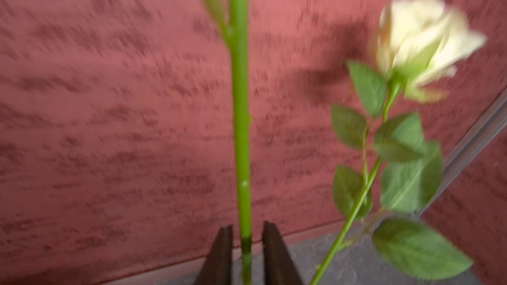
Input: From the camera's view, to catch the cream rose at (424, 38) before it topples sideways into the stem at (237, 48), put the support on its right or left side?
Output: Left.
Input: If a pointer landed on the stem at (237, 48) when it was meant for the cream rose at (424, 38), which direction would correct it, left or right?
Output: Right.
